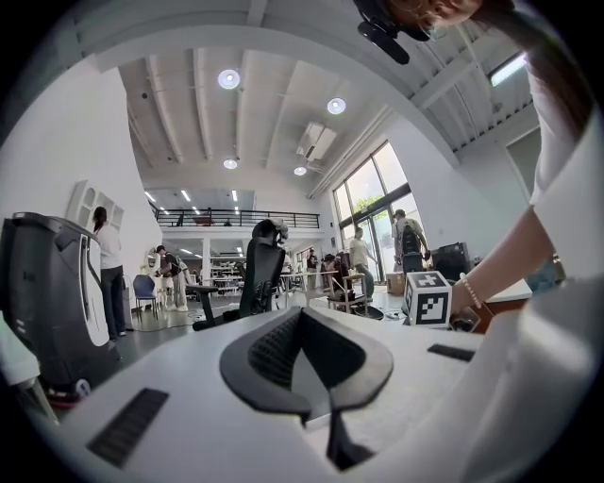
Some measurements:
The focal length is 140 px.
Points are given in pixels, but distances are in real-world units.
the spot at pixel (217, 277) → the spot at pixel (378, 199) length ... 22.0 ft
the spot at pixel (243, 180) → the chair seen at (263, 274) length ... 21.1 ft
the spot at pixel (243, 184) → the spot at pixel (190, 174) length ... 8.4 ft
